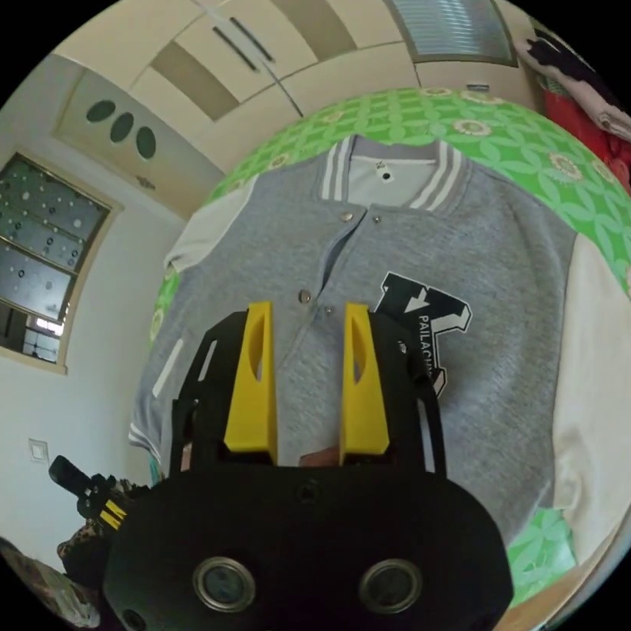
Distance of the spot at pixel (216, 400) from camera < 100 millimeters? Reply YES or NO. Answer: YES
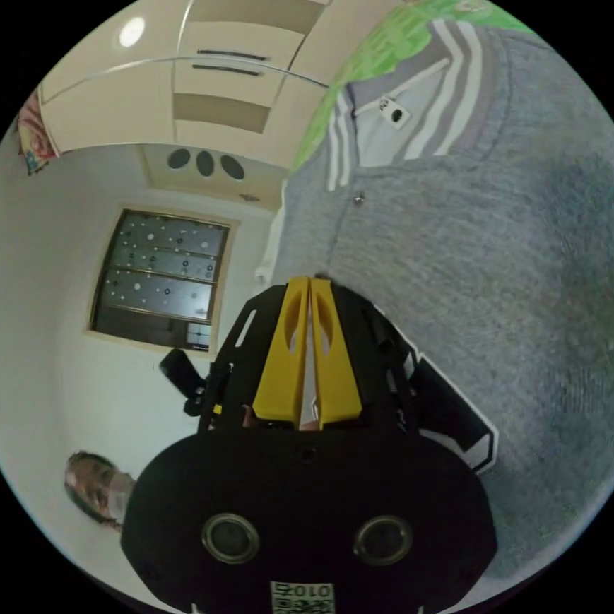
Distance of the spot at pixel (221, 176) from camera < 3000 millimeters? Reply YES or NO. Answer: YES
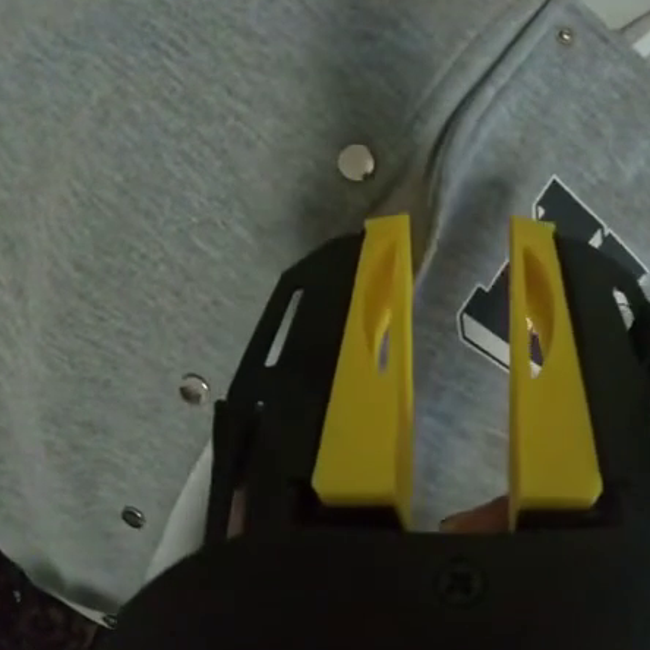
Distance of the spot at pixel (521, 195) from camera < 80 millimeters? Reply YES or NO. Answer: NO
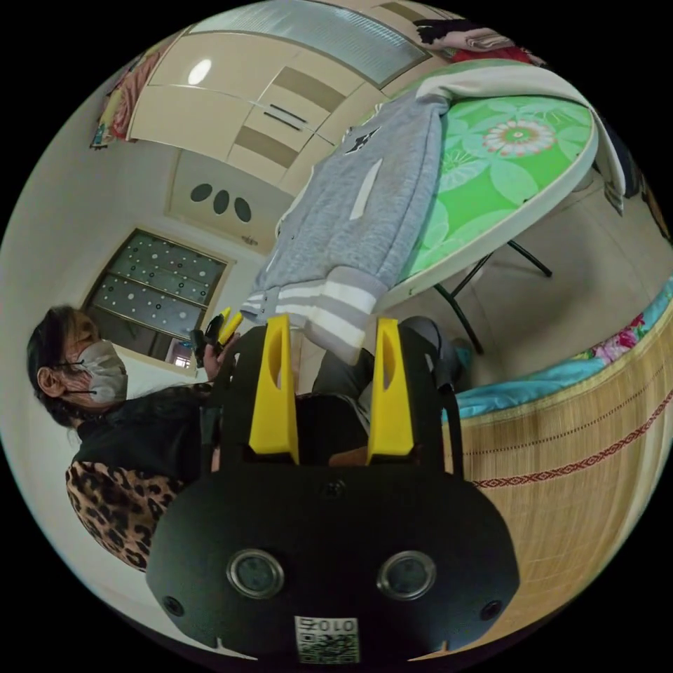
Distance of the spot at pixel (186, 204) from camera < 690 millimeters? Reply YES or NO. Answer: NO
